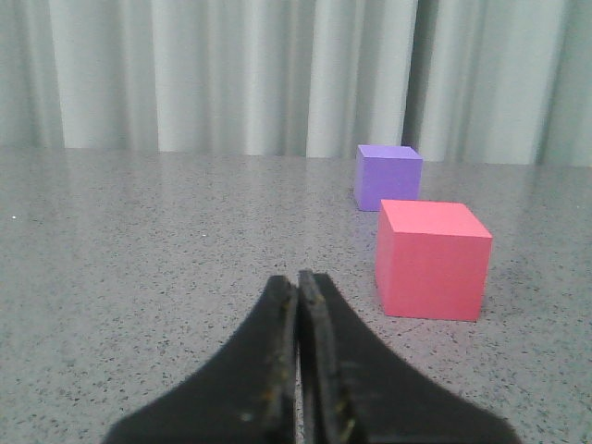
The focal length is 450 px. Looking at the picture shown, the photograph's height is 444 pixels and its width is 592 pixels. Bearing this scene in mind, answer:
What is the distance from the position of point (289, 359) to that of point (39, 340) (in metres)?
0.238

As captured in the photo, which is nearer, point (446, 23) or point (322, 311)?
point (322, 311)

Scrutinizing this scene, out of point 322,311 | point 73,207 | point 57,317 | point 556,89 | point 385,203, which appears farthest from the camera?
point 556,89

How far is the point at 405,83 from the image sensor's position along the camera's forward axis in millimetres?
683

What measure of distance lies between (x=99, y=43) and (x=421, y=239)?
0.595 m

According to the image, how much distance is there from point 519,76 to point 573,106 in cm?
11.5

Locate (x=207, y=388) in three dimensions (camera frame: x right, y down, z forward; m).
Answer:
(-0.013, 0.027, 0.067)

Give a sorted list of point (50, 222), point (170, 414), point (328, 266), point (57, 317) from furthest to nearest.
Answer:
point (50, 222) > point (328, 266) > point (57, 317) > point (170, 414)

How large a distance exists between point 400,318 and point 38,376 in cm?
21.1

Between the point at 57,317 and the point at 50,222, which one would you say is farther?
the point at 50,222

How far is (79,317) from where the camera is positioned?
11.27 inches

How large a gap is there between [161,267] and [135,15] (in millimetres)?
474

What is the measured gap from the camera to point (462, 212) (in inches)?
12.44

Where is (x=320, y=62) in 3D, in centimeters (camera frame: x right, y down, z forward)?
(3.5, -20.3, 66.3)

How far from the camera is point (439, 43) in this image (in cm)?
66.2

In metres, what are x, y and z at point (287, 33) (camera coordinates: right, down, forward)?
(-0.014, -0.249, 0.675)

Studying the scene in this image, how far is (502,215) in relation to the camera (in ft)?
1.606

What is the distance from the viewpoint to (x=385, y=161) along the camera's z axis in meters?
0.468

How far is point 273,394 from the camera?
6.5cm

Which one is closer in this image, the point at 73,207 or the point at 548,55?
the point at 73,207

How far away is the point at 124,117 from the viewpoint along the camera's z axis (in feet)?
2.364

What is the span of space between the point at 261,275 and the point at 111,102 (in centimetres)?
49.2

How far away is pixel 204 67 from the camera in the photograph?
69.3cm
